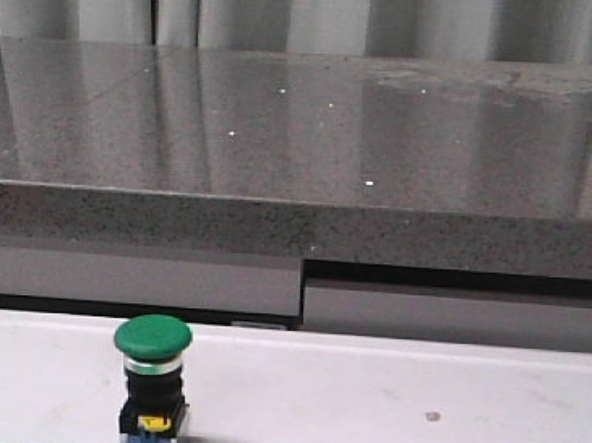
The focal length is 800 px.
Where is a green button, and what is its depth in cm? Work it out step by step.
Pixel: (156, 336)
Edge pixels: (114, 338), (190, 338)
Size in pixels = 190 - 114 = 76 px
Real size: about 3.7 cm
Distance = focal length * real size / size in pixels = 800 * 3.7 / 76 = 38.9 cm
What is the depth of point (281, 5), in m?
0.970
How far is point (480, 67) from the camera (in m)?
0.977
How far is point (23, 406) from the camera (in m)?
0.467
